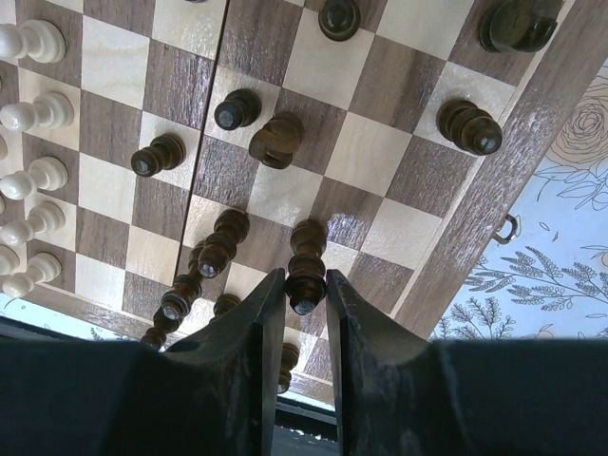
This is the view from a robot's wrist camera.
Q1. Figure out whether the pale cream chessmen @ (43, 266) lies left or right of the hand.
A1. Left

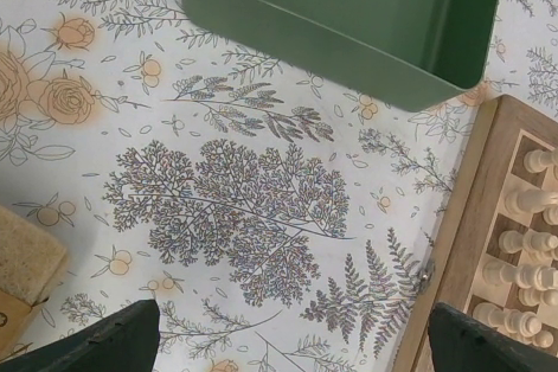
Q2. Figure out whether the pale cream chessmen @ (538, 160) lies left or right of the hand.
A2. Right

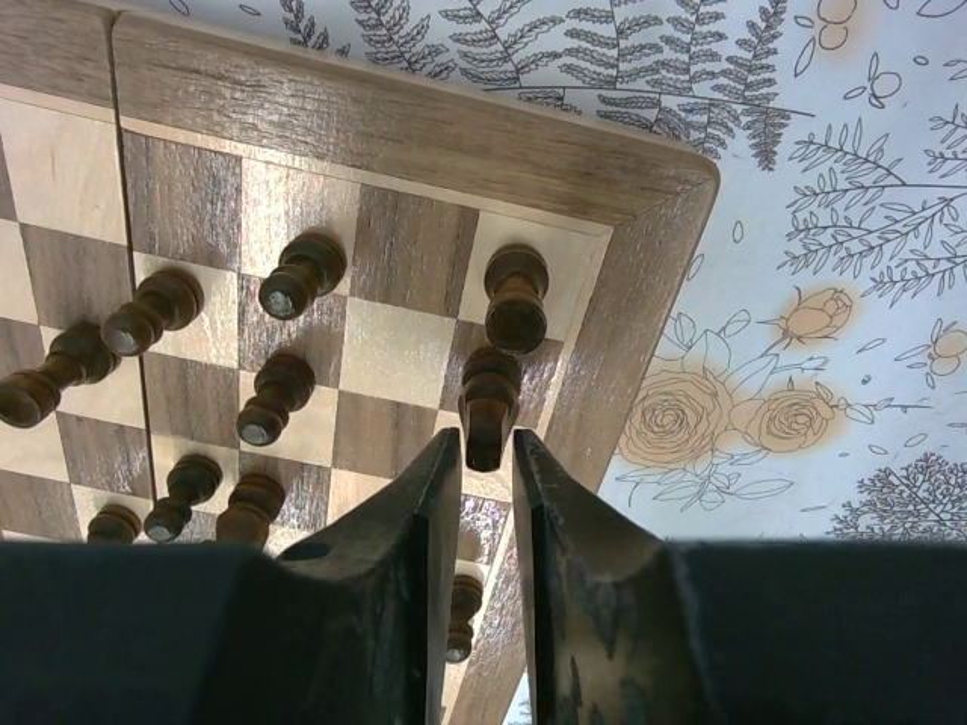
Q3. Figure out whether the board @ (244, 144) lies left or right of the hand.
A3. Left

